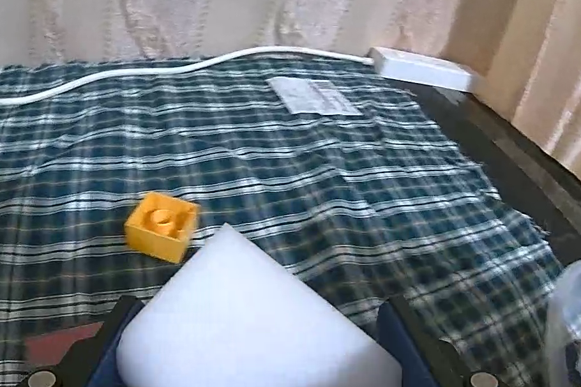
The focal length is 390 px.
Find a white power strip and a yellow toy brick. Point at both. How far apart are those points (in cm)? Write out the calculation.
White power strip: at (425, 69), depth ≈ 48.3 cm
Yellow toy brick: at (162, 224), depth ≈ 21.0 cm
Offset in the image plane ≈ 33.9 cm
Depth offset = 48.3 - 21.0 = 27.3 cm
Distance = √(offset in the image plane² + depth offset²) = √(33.9² + 27.3²) = 43.5 cm
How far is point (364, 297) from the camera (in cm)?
21.0
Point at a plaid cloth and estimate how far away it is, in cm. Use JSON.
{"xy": [11, 219], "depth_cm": 21.3}
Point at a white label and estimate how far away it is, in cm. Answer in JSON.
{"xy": [315, 96], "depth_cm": 39.9}
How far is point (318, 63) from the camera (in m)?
0.466
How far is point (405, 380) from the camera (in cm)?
8.9
